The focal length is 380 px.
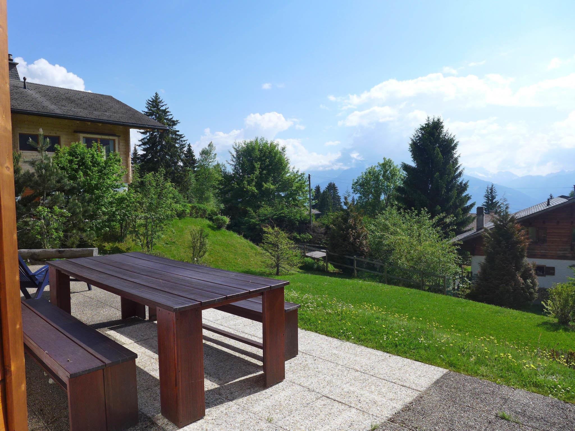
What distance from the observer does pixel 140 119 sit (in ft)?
66.1

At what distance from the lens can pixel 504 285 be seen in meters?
17.3

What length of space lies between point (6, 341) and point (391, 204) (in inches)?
1625

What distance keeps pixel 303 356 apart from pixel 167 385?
1756 mm

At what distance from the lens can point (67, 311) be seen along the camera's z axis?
4691mm

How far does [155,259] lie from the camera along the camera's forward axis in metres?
4.96

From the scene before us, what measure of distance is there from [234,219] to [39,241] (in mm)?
22626

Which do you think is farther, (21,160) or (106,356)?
(21,160)

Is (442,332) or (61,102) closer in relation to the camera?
(442,332)

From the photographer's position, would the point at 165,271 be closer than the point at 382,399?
No

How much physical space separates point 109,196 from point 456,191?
94.4 ft

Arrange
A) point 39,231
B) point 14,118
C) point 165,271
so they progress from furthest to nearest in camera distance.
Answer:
point 14,118 → point 39,231 → point 165,271

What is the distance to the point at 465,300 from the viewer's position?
553 inches

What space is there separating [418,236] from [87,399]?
18196 millimetres

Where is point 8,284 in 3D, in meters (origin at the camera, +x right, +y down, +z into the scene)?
(-1.03, 0.25, 1.40)

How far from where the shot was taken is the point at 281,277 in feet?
50.4

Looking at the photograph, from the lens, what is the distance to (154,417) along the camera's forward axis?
291cm

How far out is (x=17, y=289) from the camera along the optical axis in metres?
1.45

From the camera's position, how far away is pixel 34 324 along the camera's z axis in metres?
3.39

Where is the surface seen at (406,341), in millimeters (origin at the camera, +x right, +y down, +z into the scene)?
(1467, 1557, 4668)

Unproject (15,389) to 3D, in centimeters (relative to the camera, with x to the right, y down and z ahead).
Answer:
(-102, 65, 142)

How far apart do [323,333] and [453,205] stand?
3142cm

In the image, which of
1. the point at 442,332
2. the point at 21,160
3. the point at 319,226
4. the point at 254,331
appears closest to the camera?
the point at 254,331
